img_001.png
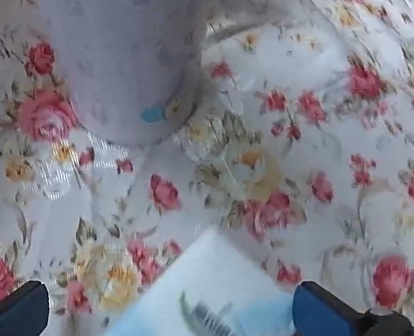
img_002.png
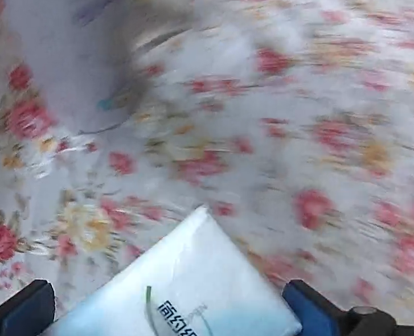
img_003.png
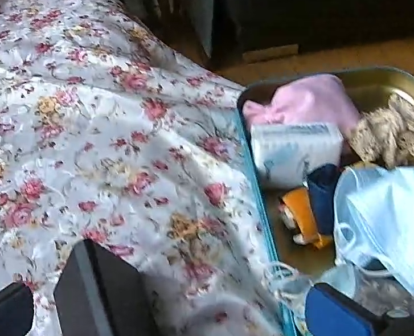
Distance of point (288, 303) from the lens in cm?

Approximately 24.2 centimetres

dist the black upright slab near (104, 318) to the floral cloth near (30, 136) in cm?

Approximately 25.7 centimetres

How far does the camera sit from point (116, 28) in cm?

Approximately 54.1 centimetres

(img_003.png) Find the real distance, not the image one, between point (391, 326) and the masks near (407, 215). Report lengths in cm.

Approximately 17.2 centimetres

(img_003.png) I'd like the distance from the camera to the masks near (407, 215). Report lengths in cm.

Approximately 23.8 centimetres

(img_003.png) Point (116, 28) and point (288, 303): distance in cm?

Approximately 43.7 centimetres

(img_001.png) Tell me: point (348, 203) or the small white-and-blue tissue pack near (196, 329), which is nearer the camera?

The small white-and-blue tissue pack near (196, 329)

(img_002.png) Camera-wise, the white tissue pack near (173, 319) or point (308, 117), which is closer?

The white tissue pack near (173, 319)

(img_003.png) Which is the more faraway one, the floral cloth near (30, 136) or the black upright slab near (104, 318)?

The floral cloth

